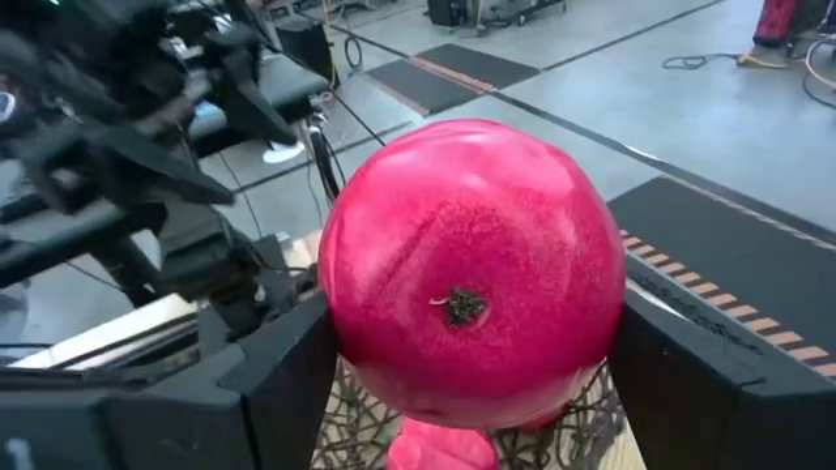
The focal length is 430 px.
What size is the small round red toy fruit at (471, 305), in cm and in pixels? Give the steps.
Real size ≈ 7.0 cm
Endpoints: (471, 120), (471, 427)
Size in the image = 427 - 120 = 307 px
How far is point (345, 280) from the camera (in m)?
0.092
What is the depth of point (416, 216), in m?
0.086
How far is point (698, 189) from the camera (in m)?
1.872
